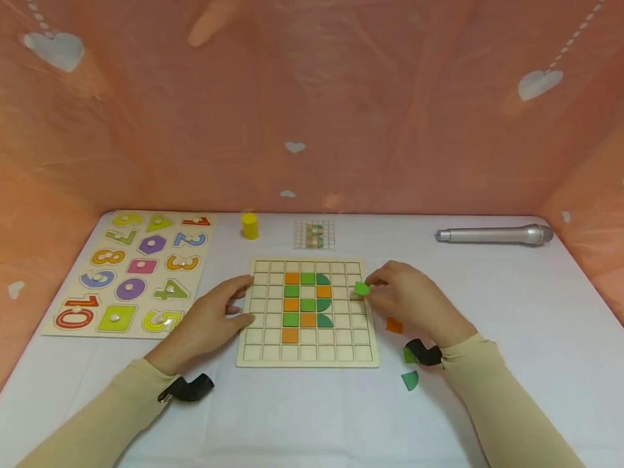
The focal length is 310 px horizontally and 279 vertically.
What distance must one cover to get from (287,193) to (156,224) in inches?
10.95

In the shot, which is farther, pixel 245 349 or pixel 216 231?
pixel 216 231

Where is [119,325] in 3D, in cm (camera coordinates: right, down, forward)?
(-30.6, 16.1, 48.6)

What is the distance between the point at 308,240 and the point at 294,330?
0.207 m

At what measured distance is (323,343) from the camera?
19.64 inches

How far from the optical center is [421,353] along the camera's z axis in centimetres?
44.7

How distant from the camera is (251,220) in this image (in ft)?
1.980

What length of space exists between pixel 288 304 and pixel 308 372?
0.125 m

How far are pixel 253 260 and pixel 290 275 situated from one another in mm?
82

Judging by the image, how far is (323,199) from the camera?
2.075 feet

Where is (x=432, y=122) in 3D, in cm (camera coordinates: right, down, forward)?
(18.2, -18.8, 46.8)

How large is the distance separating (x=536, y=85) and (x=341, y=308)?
0.462m

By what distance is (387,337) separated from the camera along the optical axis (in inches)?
20.18

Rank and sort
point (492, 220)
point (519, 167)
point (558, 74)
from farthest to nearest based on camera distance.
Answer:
point (492, 220) → point (519, 167) → point (558, 74)

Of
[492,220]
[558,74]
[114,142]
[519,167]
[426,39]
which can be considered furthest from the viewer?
[492,220]

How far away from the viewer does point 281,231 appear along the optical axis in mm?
650

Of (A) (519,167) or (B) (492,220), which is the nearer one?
(A) (519,167)

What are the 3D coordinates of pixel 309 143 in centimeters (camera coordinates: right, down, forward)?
(-0.5, -16.0, 48.6)

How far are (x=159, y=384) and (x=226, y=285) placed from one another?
6.97 inches

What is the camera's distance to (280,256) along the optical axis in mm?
607

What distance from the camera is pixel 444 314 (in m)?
0.419

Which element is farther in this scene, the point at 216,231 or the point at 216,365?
the point at 216,231

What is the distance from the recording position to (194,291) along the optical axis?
1.769ft
